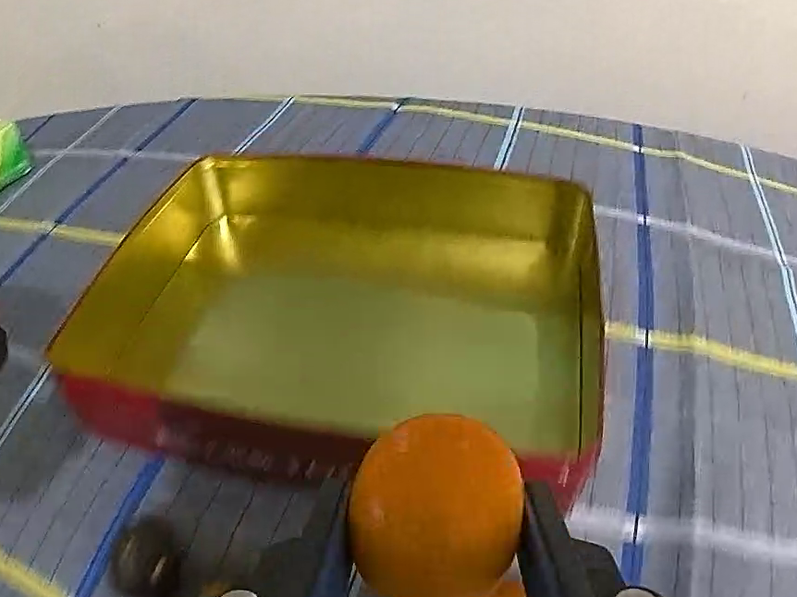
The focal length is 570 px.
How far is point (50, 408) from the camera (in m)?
0.250
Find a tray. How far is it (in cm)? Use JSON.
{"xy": [286, 310], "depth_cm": 29.5}
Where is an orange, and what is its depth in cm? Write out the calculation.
Location: (439, 489)
Edges: (349, 502), (520, 521)
Size in pixels = sqrt((520 - 349)**2 + (521 - 502)**2) = 172 px
Real size ~ 3.2 cm
Depth = focal length * real size / size in pixels = 570 * 3.2 / 172 = 10.6 cm
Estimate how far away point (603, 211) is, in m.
0.360
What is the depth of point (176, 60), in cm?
59.2
